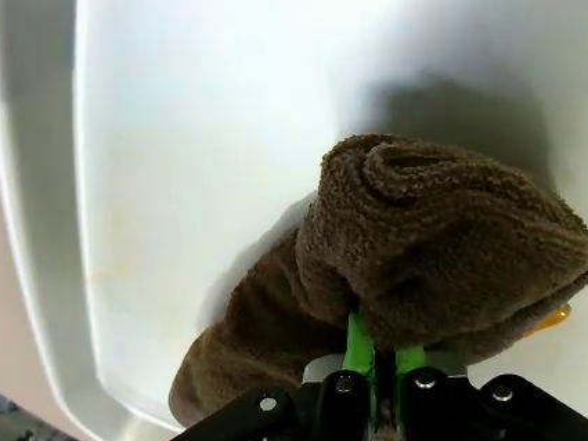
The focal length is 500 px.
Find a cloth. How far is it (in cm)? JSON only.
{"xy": [429, 235], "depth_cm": 10.7}
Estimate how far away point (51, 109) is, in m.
0.152
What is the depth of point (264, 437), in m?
0.089
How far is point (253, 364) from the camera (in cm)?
15.7
